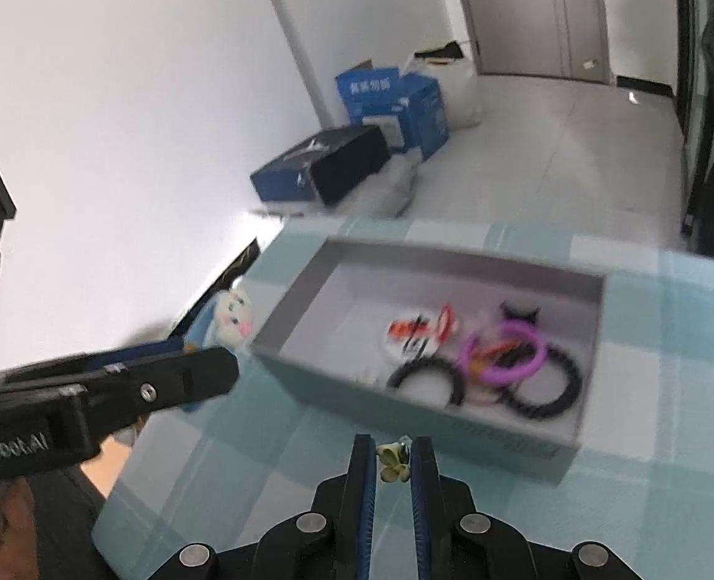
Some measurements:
* **camera-to-pixel [237, 517] distance (inches):** 8.1
* **pixel [284, 318] → pixel [237, 517] length (inches):** 5.2
* **pixel [149, 508] depth from viewpoint (inches):** 8.9
* **pixel [380, 265] camera range (inches):** 10.2
* **pixel [284, 318] range from camera (inches):** 9.4
* **range delta pixel [219, 98] minus pixel [434, 292] (inches):** 28.1
* **pixel [316, 421] depth estimate (inches):** 9.4
* **pixel [434, 292] to pixel [380, 265] dist (inches):** 1.6
